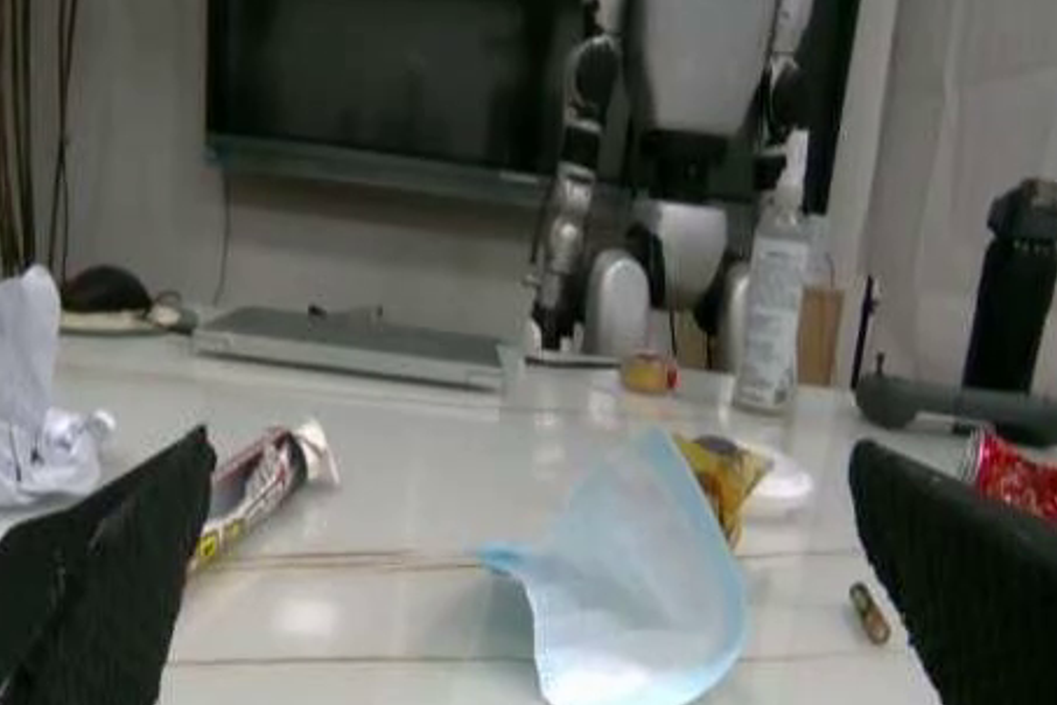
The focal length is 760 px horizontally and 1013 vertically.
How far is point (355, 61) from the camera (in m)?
2.360
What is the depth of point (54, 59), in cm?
243.6
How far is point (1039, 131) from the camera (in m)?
1.675
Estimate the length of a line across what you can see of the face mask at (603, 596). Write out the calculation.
Physical span ≈ 8.5 cm
Edge pixels: (532, 629), (727, 540)
Apparent span = √((727 - 532)² + (629 - 540)²) = 214 px
